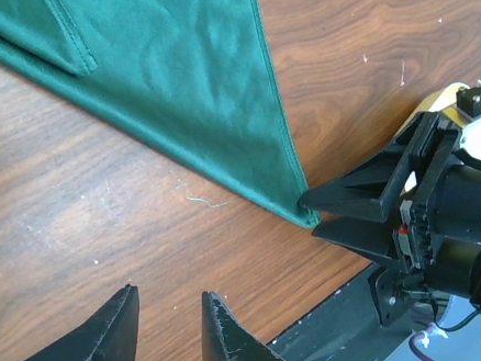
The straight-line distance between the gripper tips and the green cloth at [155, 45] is twenty-one centimetres.
